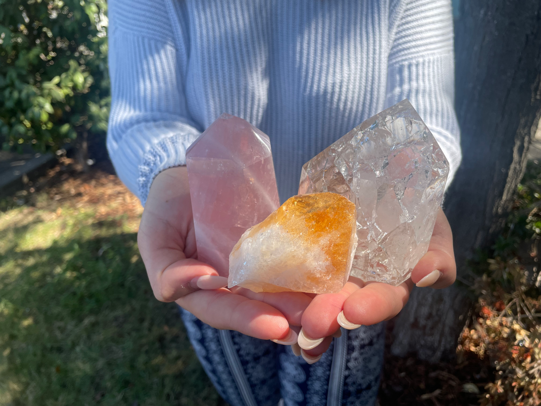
### Find the true width of the raw crystal chunk at (384, 189). In centimeters, please. Round it.
Something like 8 centimetres.

### Ignore everything else; how wide is the orange citrine crystal? In centimeters, please. Round it.
My estimate is 5 centimetres.

### Can I get the width of the rose quartz tower? In centimeters, please. Round it.
5 centimetres or so.

### So how long's the orange citrine crystal? In centimeters, please. Round it.
Maybe 7 centimetres.

### How far does the camera sit from the orange citrine crystal? In centimeters, please. Round it.
29 centimetres or so.

